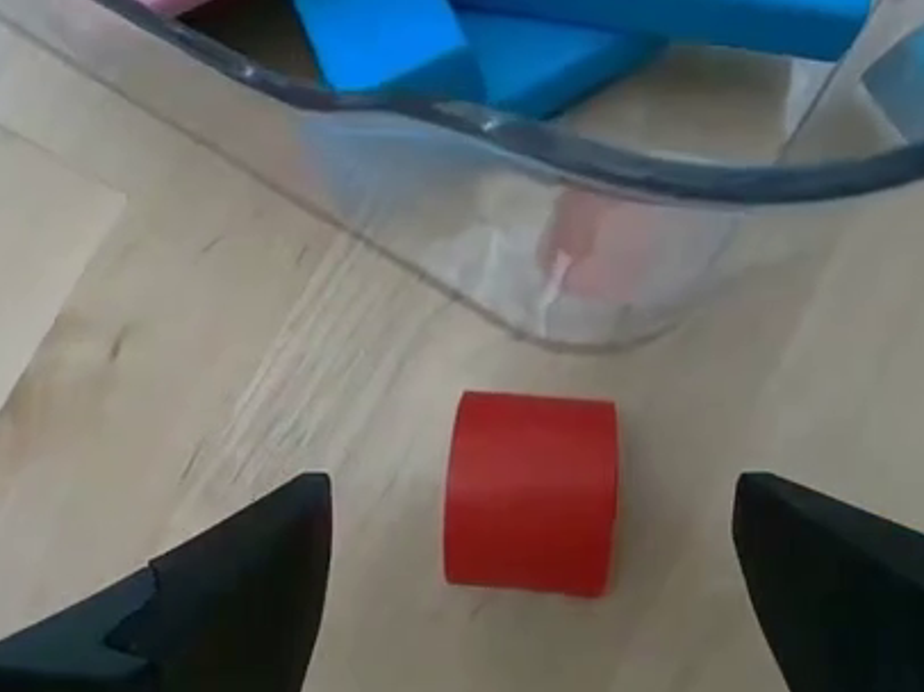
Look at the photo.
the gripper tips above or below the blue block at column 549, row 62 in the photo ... below
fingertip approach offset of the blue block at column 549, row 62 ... 5.4 centimetres
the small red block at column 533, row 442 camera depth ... 12.2 centimetres
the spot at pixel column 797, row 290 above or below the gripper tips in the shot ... above
